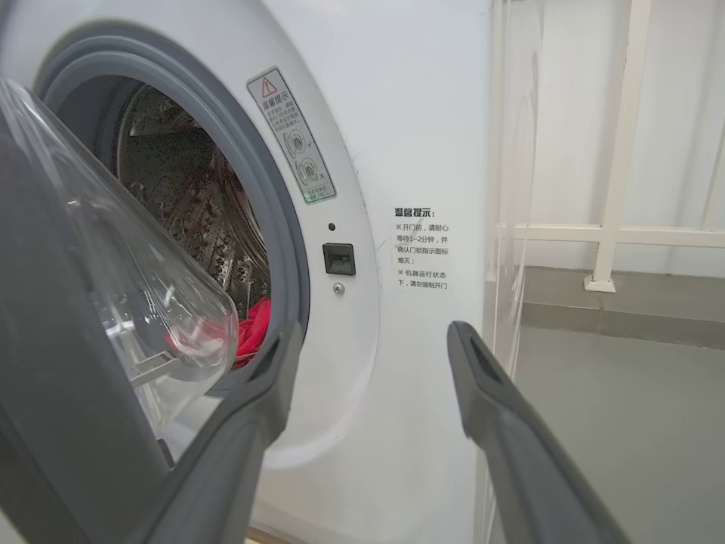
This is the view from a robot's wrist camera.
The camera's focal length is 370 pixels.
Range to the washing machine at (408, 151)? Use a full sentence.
From where the picture was taken, the washing machine at (408, 151) is about 194 millimeters away.
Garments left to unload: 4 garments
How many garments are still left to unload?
There are 4 garments left to unload.
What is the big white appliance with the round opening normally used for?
It is normally used for washing clothes.
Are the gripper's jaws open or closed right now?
The gripper is open, with a wide gap between its two jaws.
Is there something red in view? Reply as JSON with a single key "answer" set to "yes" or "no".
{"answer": "yes"}
